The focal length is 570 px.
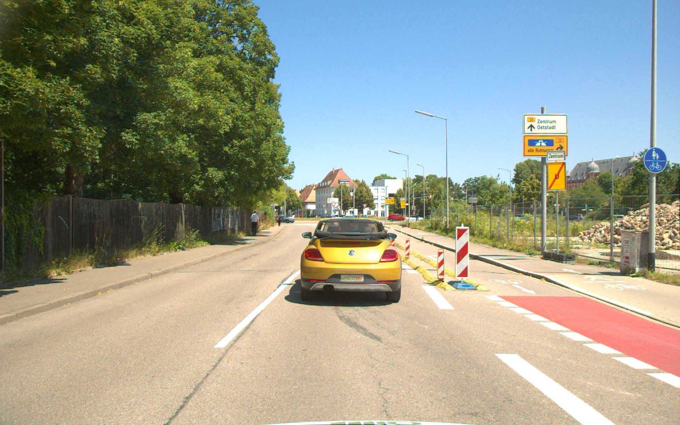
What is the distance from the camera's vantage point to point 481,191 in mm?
58582

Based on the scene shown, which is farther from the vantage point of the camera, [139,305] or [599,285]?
[599,285]

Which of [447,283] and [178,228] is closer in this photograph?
[447,283]

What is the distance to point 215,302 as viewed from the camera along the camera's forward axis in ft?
33.8

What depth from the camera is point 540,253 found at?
21980 millimetres

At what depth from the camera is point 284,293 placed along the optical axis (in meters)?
11.1

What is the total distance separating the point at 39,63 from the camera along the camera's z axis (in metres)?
9.97

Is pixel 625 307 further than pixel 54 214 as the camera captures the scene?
No

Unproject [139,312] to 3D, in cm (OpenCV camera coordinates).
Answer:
(-334, 160, 929)

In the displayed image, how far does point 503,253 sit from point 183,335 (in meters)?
18.4

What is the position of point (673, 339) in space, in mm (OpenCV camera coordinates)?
(4293, 1625, 7493)

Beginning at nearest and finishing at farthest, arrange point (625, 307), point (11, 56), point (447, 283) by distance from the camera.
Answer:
point (11, 56), point (625, 307), point (447, 283)

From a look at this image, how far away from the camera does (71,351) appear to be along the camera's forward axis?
664 cm

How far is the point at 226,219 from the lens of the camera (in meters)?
37.0

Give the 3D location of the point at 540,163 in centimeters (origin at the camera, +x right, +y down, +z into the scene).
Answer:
(671, -150, 1968)

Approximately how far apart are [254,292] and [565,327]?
19.5 ft

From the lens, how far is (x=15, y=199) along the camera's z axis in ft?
44.3

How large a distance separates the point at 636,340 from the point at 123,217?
56.3ft

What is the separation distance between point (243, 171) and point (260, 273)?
16724mm

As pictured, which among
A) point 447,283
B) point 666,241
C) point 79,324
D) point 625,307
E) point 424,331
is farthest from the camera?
point 666,241

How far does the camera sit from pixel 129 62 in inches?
548

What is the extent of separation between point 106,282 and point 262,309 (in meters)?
5.56

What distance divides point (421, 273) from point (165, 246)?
11698mm
